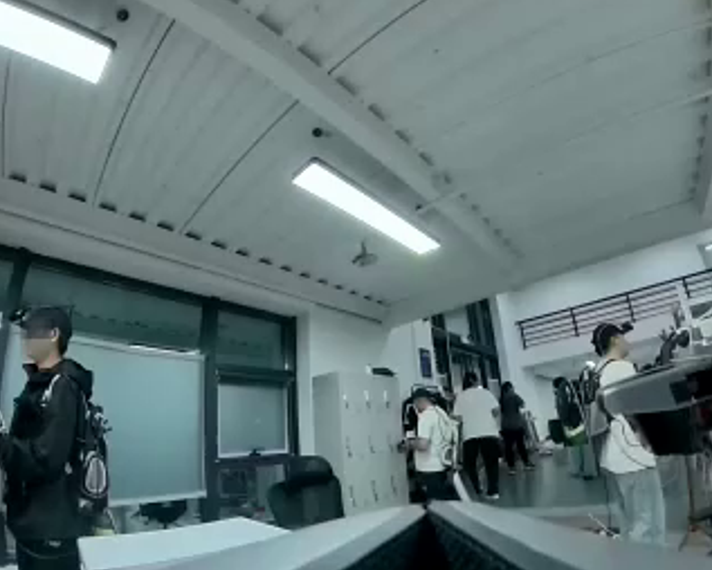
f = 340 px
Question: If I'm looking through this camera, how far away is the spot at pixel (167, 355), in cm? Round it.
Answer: The camera is 299 centimetres from the spot at pixel (167, 355).

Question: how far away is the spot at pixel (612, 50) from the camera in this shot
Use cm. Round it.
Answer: About 133 centimetres from the camera.

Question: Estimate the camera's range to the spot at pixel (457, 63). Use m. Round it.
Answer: I'd estimate 1.57 metres.

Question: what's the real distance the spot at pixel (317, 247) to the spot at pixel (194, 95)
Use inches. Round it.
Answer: About 64 inches.

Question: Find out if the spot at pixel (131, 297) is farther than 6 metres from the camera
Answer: No.

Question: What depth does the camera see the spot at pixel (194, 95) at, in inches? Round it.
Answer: I'd say 66 inches.

